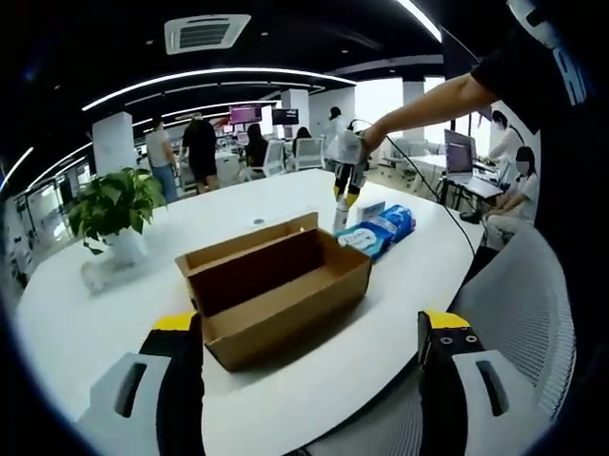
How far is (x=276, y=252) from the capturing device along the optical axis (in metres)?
0.393

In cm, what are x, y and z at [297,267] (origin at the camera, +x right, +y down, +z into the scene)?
(-3.2, 8.8, 43.2)

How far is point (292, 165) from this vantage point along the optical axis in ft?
10.846

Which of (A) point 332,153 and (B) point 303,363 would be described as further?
(A) point 332,153

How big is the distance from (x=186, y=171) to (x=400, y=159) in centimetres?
439.9

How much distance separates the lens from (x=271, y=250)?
386 mm

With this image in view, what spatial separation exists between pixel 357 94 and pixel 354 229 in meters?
6.243

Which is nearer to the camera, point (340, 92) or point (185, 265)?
point (185, 265)

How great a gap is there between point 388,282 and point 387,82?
5989 mm

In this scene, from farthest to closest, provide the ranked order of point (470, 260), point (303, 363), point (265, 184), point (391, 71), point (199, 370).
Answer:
point (391, 71), point (265, 184), point (470, 260), point (303, 363), point (199, 370)

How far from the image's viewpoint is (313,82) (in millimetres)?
5370

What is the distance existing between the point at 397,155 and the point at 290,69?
3.375m

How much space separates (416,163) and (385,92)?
152.48 inches

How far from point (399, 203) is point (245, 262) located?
68.7cm

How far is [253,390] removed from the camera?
0.673 feet

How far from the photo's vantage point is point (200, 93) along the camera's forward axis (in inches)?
169.50

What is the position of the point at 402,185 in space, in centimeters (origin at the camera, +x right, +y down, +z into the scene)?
(179.1, -82.5, 368.5)

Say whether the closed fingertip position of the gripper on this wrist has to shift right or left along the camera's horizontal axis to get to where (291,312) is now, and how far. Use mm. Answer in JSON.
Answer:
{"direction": "left", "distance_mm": 25}

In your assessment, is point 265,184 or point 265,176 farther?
point 265,176

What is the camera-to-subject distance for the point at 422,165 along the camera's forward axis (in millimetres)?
2059

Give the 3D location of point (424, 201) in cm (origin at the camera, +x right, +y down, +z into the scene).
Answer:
(52.0, -11.6, 82.2)

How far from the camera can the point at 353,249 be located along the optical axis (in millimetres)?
366

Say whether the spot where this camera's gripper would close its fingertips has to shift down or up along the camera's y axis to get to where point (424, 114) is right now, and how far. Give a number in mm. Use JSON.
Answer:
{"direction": "up", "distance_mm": 274}

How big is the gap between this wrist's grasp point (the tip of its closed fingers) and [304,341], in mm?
213

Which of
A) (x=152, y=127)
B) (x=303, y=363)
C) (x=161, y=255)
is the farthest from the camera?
(x=152, y=127)

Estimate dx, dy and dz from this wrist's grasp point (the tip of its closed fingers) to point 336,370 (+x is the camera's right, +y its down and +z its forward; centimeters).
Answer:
(3.8, 15.9, 11.5)

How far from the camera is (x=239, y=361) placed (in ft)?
0.748
